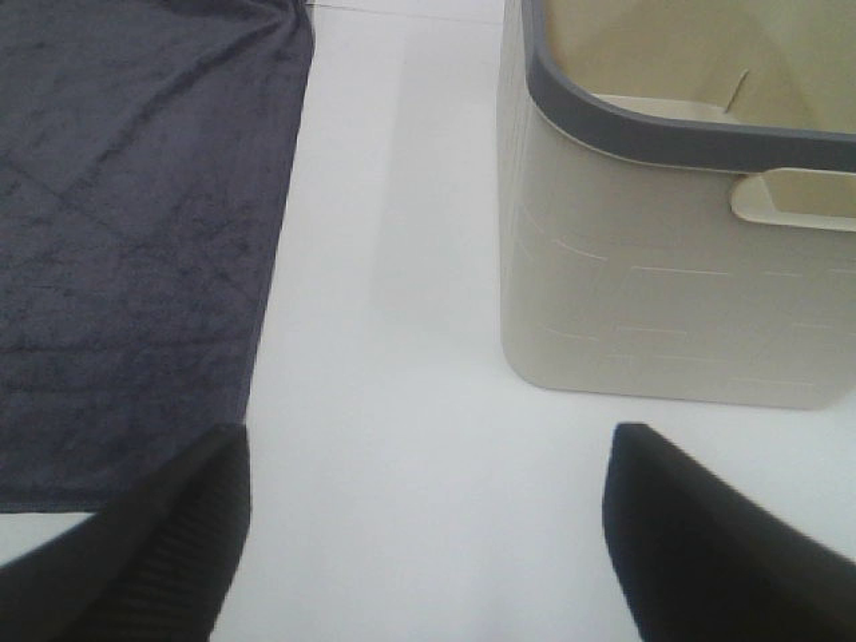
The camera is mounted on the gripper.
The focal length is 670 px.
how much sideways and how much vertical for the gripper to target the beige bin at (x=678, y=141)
right by 0.094 metres; up by 0.038 metres
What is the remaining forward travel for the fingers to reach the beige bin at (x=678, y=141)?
0.146 metres
